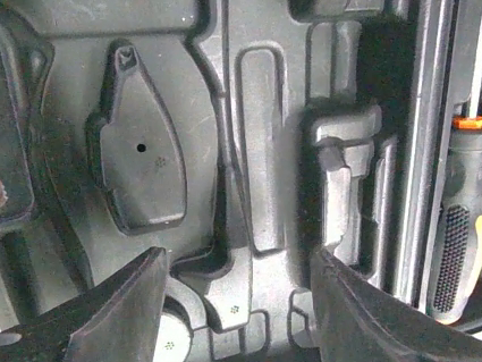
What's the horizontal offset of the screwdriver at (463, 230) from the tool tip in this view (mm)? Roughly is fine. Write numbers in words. Ninety-five millimetres to the right.
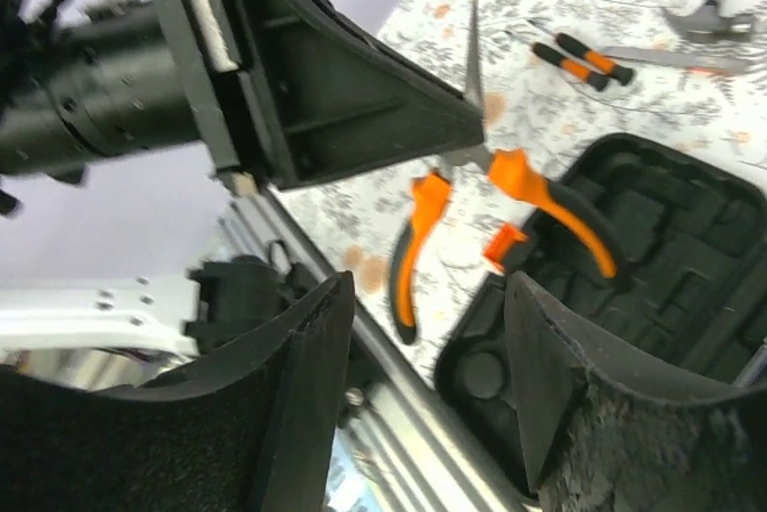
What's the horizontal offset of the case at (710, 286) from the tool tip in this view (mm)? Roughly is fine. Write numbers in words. One hundred seventy-six millimetres to the right.
